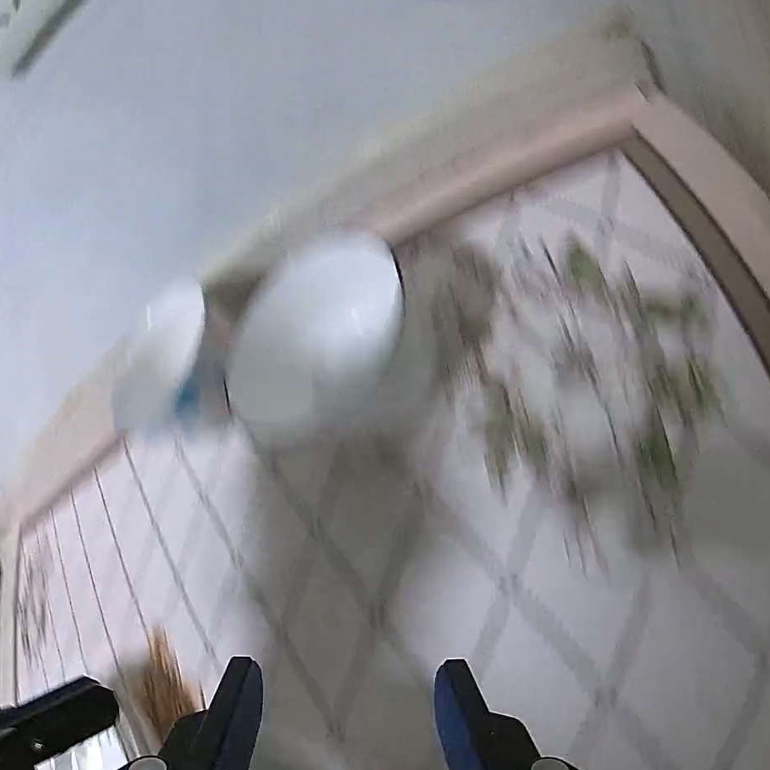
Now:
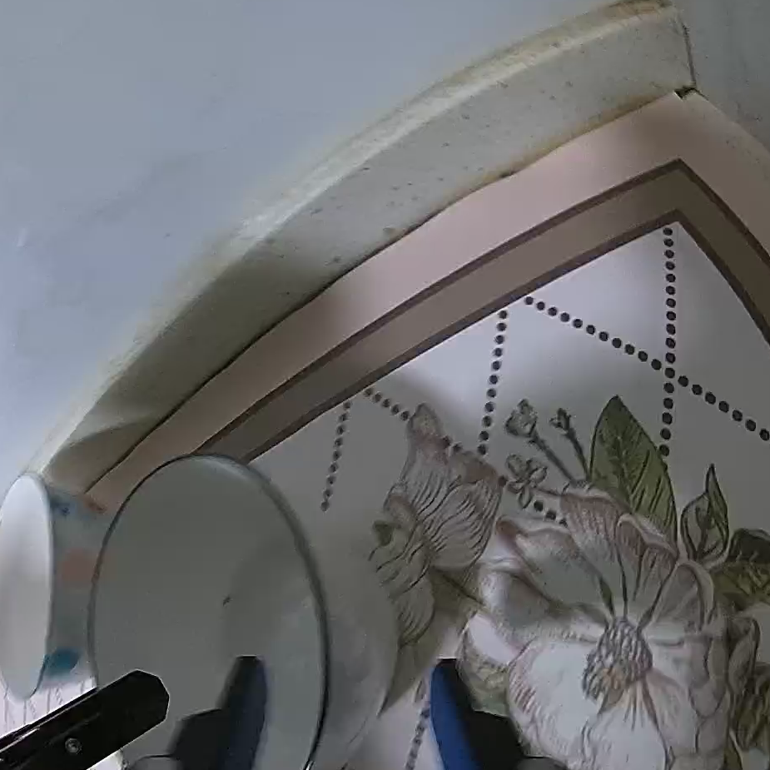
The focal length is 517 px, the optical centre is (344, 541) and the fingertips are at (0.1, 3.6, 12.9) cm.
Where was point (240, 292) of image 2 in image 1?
[357, 184]
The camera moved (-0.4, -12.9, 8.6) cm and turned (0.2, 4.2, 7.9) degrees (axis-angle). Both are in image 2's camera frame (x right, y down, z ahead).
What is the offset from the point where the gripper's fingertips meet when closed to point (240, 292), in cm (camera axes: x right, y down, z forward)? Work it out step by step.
Same point in image 1: (357, 184)
Lens distortion: too large to triangulate
Depth by eye: about 18.7 cm
Right of the camera: about -4.1 cm
Down from the camera: about -10.0 cm
Offset = (right, down, depth) - fingertips = (-4.1, -10.0, 18.7) - (0.1, 3.6, 12.9) = (-4.2, -13.6, 5.8) cm
Between the fingers? no
